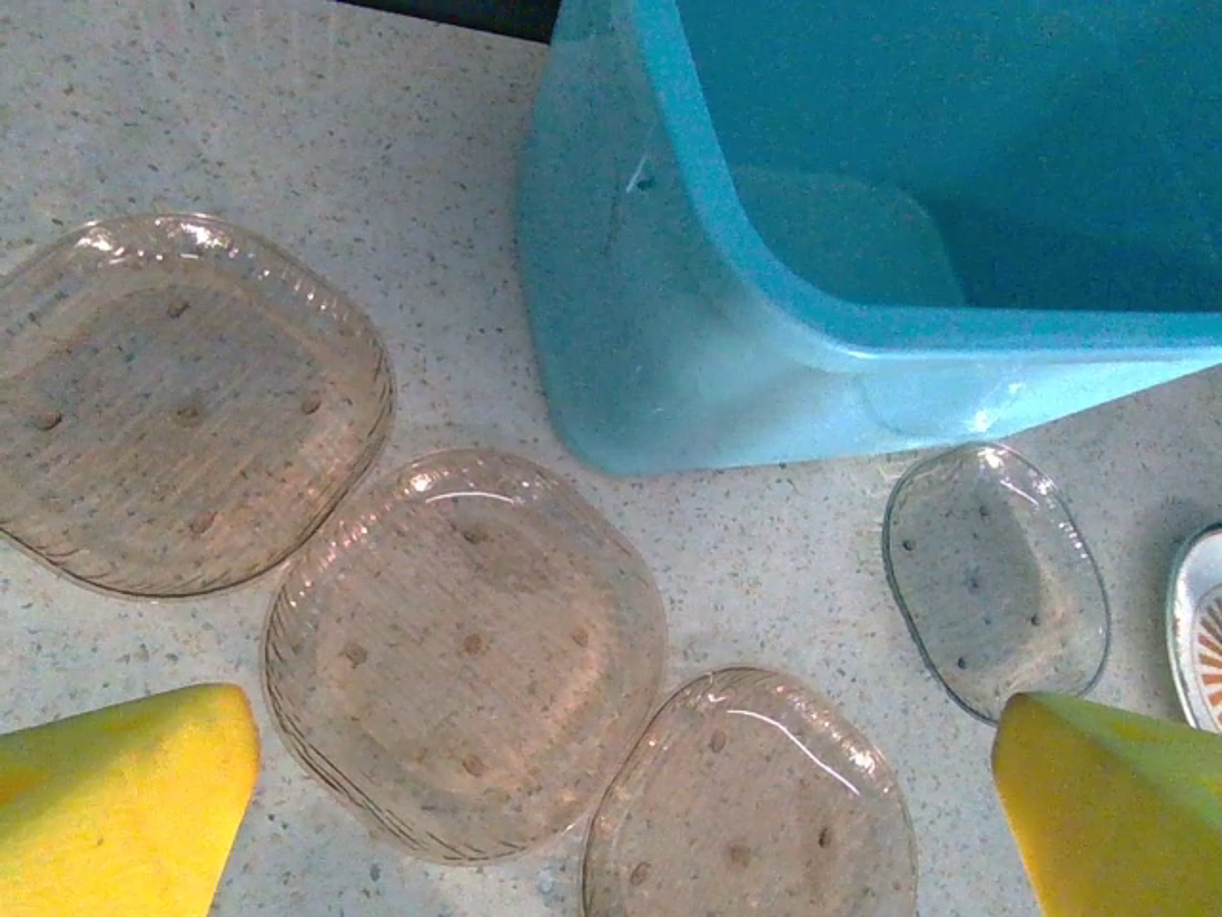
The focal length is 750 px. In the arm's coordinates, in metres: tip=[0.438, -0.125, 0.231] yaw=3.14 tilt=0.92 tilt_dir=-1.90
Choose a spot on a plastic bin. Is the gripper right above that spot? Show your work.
Plastic bin: pixel (631, 344)
Where the gripper would land: (402, 742)
Gap right in the picture ~ 0.050 m
Gap up in the picture ~ 0.127 m
Picture right, in the arm's axes = (cos(yaw), sin(yaw)) = (cos(3.14), sin(3.14)) = (-1.000, 0.002)
Picture up, in the arm's axes = (-sin(yaw), cos(yaw)) = (-0.002, -1.000)
Move = gap right * picture right + gap up * picture up = 0.050 * (-1.000, 0.002) + 0.127 * (-0.002, -1.000) = (-0.050, -0.127) m
Goal = tip + move = (0.438, -0.125) + (-0.050, -0.127) = (0.388, -0.252) m
Length of the move = sqrt((-0.050)**2 + (-0.127)**2) = 0.136 m
Lined up (within 0.02 m)? 0.136 >= 0.02, so no
